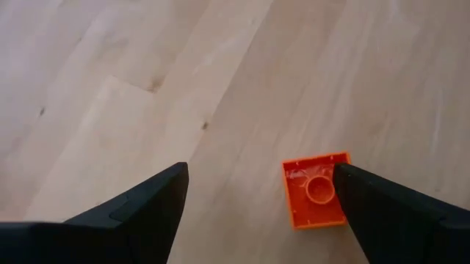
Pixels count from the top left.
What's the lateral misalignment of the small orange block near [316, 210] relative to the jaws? 2.7 cm right
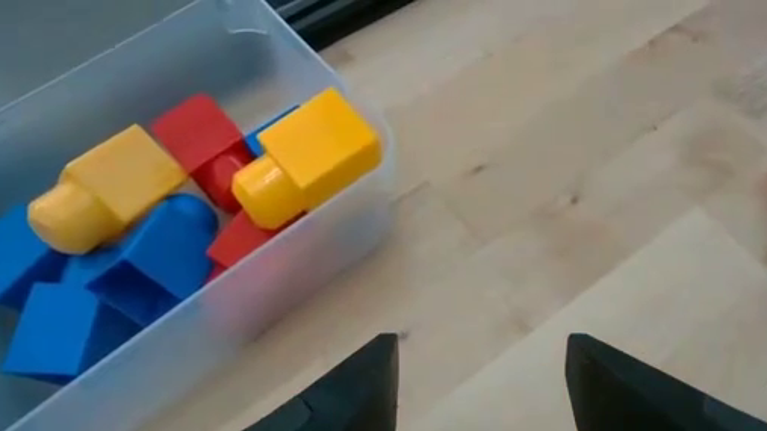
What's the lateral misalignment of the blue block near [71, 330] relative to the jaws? 15.6 cm left
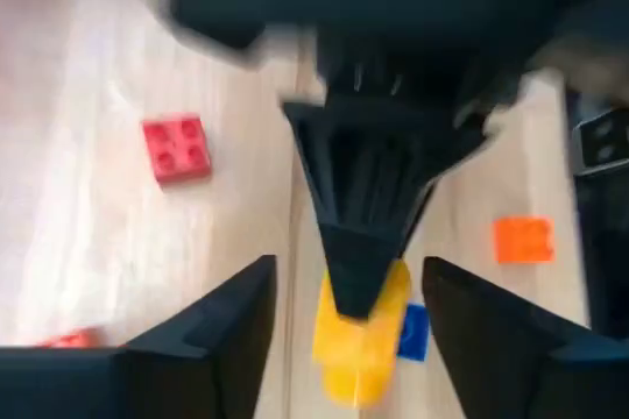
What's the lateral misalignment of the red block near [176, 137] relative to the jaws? 8.7 cm left
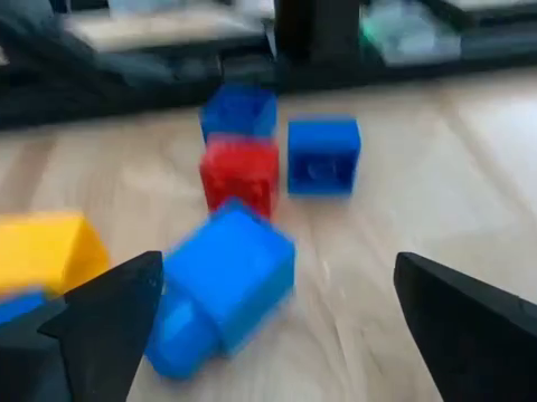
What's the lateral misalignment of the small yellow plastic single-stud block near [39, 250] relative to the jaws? 8.4 cm left
